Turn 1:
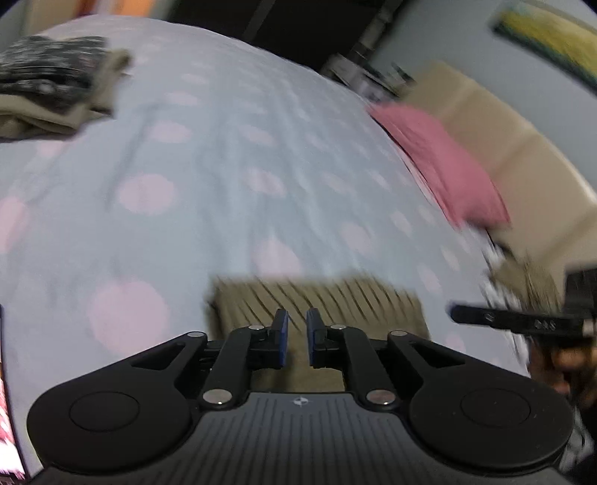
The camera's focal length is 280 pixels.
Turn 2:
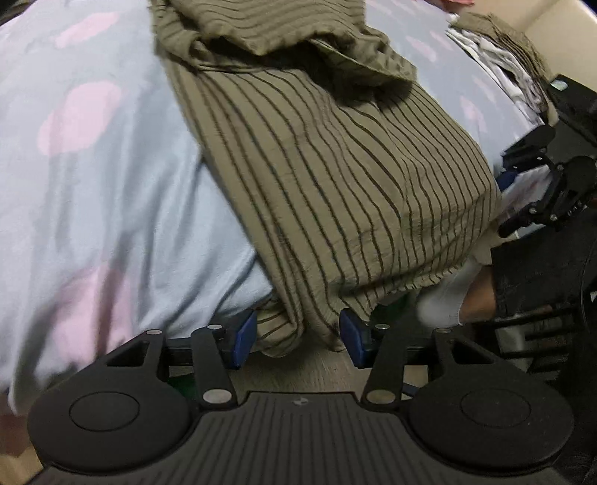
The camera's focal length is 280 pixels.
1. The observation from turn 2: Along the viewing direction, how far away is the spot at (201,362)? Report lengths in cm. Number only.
7.5
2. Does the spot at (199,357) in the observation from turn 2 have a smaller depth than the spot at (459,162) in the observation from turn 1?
yes
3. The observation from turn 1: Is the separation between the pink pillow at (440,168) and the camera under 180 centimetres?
yes
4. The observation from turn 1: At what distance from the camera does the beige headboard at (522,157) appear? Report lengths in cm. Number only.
78.3
